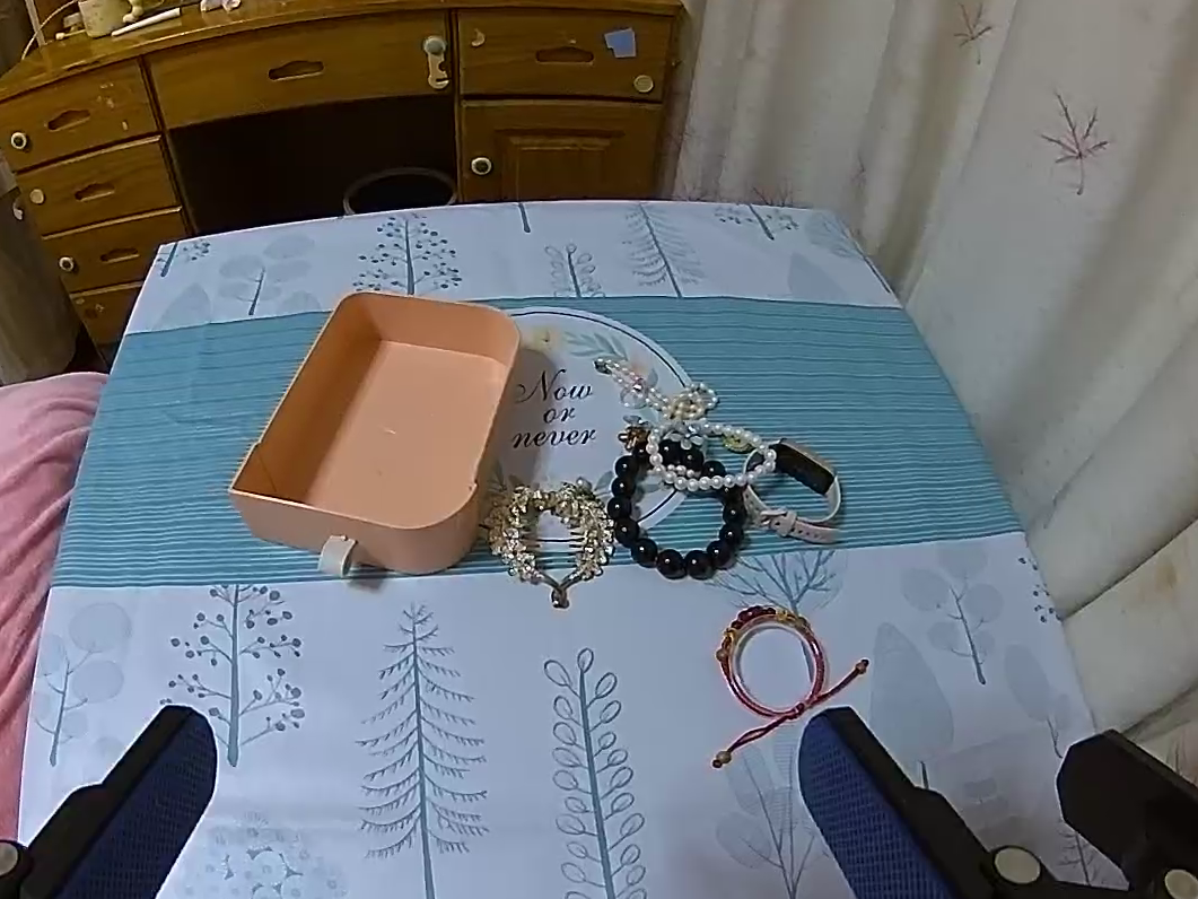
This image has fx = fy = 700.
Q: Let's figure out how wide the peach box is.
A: 5.3 inches
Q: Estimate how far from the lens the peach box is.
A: 17.0 inches
